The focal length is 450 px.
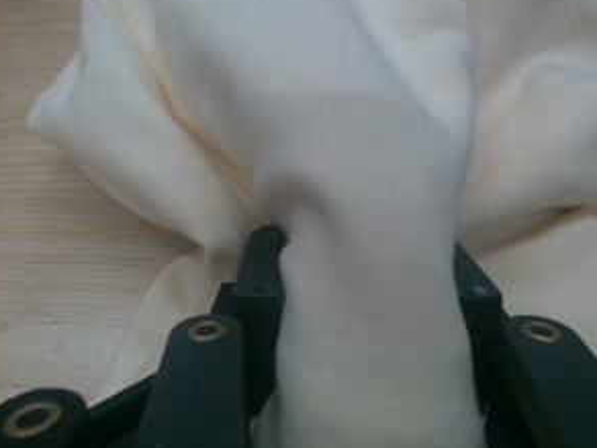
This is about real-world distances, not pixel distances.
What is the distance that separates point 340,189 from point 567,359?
0.04 meters

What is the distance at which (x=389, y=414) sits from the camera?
64 mm

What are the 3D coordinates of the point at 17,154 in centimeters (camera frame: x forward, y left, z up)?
(15.9, 9.9, 2.4)

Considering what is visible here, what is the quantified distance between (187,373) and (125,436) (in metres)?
0.01

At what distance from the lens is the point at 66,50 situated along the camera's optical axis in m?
0.19

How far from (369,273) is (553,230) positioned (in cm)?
5.6

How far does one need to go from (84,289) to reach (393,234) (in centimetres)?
9.3

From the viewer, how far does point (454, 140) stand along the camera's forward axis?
8.3cm

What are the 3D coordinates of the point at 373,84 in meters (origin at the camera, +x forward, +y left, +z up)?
(0.081, -0.014, 0.025)

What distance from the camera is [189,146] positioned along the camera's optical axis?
0.339ft

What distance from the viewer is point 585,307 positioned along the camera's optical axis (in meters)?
0.09

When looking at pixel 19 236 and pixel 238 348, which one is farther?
pixel 19 236

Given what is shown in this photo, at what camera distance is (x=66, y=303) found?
12.3cm

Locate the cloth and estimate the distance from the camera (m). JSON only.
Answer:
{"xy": [369, 191], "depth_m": 0.074}

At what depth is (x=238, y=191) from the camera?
0.10m

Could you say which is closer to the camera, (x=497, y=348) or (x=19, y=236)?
(x=497, y=348)

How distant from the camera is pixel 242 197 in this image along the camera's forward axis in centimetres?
10.2

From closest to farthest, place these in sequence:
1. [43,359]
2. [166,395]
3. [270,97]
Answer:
[166,395]
[270,97]
[43,359]
